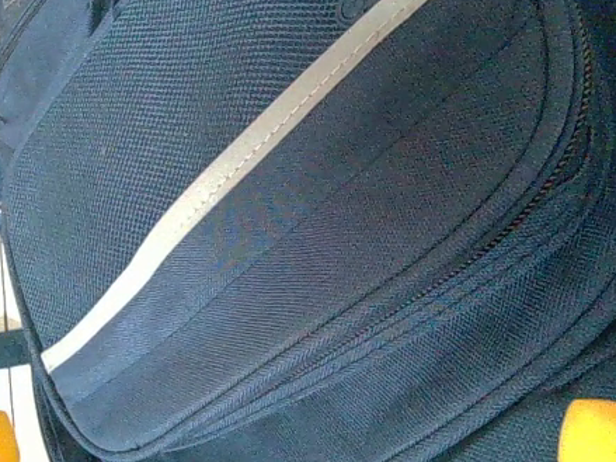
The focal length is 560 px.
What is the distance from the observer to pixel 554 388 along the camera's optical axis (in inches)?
4.98

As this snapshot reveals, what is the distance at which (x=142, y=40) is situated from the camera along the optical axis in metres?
0.206

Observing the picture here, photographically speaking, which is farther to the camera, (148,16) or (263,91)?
(148,16)

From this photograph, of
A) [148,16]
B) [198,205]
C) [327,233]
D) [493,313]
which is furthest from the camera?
[148,16]

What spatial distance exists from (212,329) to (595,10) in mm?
131

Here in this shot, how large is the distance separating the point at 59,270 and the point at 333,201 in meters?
0.140

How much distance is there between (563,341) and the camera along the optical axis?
0.404 feet

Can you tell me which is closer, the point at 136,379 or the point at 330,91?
the point at 330,91

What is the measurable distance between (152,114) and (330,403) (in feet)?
0.388

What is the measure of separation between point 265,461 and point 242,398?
0.91 inches

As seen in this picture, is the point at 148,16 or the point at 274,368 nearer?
the point at 274,368

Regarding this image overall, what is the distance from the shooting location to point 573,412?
93 mm

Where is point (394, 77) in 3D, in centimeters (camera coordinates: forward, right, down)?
(14.2, 2.2, -3.9)

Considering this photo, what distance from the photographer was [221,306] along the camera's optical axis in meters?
0.170

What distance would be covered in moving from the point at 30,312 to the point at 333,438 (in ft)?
0.529

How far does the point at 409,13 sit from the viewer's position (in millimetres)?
140

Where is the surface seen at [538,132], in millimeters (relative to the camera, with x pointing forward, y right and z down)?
(124, 50, -21)

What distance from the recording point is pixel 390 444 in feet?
0.478

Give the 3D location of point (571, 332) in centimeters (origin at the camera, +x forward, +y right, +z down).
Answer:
(12.2, 5.7, 2.2)

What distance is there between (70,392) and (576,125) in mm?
201

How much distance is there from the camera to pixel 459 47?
0.133 metres

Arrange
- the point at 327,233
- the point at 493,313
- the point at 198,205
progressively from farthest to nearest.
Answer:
the point at 198,205 → the point at 327,233 → the point at 493,313

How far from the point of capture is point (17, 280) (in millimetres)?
249
